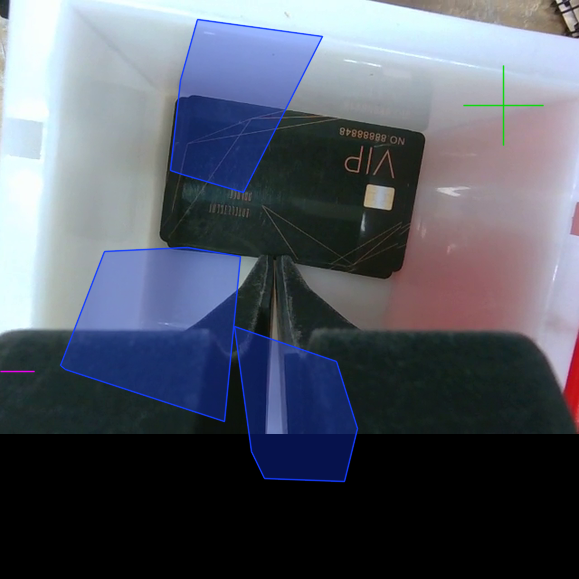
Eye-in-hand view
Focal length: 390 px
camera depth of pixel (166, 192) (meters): 0.143
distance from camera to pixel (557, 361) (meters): 0.084
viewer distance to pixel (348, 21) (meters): 0.079
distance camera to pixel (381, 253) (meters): 0.153
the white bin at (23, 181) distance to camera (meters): 0.071
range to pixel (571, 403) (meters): 0.086
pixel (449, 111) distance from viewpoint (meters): 0.114
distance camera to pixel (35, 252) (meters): 0.074
